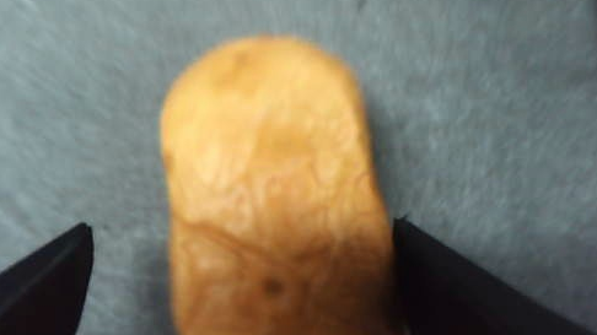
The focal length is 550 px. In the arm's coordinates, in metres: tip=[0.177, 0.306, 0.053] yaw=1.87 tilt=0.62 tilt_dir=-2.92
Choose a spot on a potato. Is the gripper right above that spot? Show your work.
Potato: at (275, 233)
Spot straight below the gripper: (246, 240)
Offset right in the image ≈ 0.003 m
Offset up in the image ≈ 0.001 m
Image right, in the arm's axes = (cos(yaw), sin(yaw)) = (cos(1.87), sin(1.87)) = (-0.295, 0.956)
Image up, in the arm's axes = (-sin(yaw), cos(yaw)) = (-0.956, -0.295)
Move = offset right * image right + offset up * image up = 0.003 * (-0.295, 0.956) + 0.001 * (-0.956, -0.295) = (-0.002, 0.003) m
Goal = tip + move = (0.177, 0.306) + (-0.002, 0.003) = (0.175, 0.309) m
Length of the move = sqrt((-0.002)^2 + 0.003^2) = 0.004 m
Lined up (within 0.02 m)? 0.004 < 0.02, so yes
